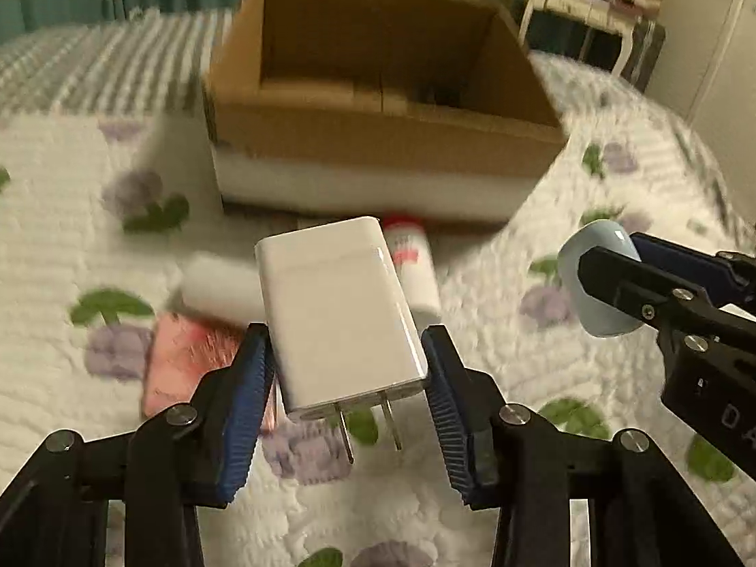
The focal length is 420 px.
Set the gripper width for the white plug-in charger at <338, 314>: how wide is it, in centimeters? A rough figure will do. 4 cm
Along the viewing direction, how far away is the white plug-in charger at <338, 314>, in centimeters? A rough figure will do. 11 cm
